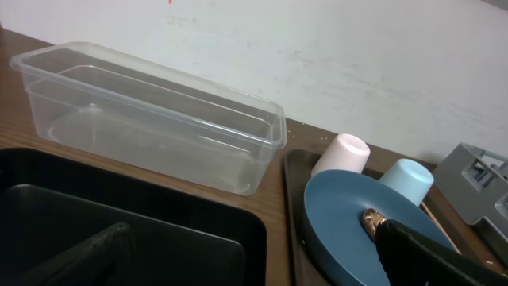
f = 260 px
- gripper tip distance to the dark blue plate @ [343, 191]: 32 cm
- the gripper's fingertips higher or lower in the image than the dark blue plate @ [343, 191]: lower
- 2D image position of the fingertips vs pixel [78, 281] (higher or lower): higher
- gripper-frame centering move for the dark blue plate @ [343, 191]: 13 cm to the right; 16 cm down
